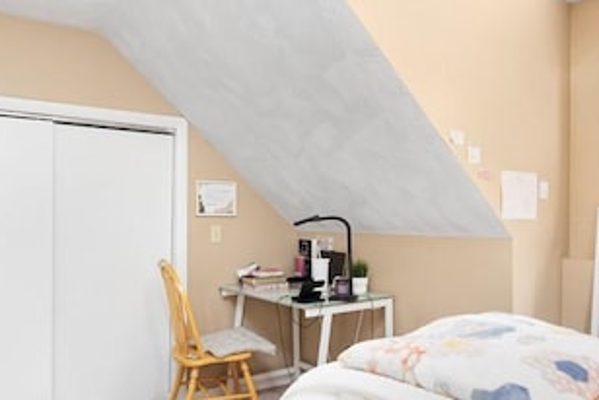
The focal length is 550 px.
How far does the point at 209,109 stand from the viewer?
3.34 meters

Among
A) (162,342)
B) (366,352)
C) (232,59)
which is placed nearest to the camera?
(366,352)

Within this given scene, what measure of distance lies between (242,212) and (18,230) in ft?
4.51

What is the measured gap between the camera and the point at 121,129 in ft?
11.1

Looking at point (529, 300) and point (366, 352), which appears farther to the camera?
point (529, 300)

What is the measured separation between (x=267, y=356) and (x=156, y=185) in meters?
1.42

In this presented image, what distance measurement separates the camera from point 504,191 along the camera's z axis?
2770 mm

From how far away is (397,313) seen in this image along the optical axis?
3268 mm

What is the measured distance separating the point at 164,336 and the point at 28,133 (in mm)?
1455

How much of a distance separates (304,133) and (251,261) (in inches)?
44.1

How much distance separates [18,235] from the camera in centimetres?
299

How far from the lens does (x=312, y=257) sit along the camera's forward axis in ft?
11.5

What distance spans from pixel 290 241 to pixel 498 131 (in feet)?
5.67

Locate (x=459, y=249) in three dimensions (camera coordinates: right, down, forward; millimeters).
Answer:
(874, 276, 2963)

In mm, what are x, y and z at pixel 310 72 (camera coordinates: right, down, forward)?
(52, -607, 2671)

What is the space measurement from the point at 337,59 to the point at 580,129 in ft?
4.99

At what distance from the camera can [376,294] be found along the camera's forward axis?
10.9ft

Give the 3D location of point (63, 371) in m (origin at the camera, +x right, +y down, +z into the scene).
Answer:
(-1.37, 1.00, 3.13)

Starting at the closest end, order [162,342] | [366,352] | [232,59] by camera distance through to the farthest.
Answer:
[366,352], [232,59], [162,342]

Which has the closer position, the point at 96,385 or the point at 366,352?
the point at 366,352

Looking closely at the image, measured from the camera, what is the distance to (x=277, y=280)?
3.65 m

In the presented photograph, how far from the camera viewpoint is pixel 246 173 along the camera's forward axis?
3719 millimetres
